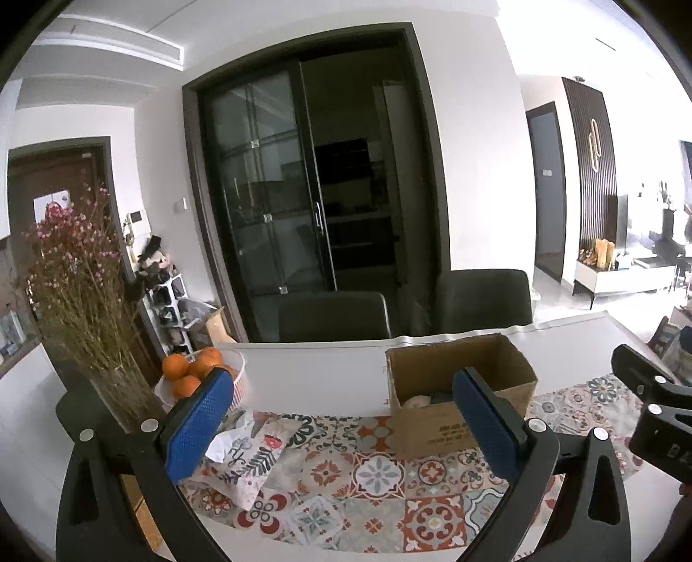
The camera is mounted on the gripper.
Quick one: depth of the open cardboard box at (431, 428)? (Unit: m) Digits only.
0.349
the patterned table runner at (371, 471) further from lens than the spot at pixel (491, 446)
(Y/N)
Y
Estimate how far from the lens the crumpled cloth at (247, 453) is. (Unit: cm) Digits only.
38.1
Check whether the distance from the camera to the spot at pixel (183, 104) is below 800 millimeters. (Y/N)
N
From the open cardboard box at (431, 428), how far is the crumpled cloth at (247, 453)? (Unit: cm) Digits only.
31.1
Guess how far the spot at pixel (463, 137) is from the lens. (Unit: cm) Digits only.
117.4
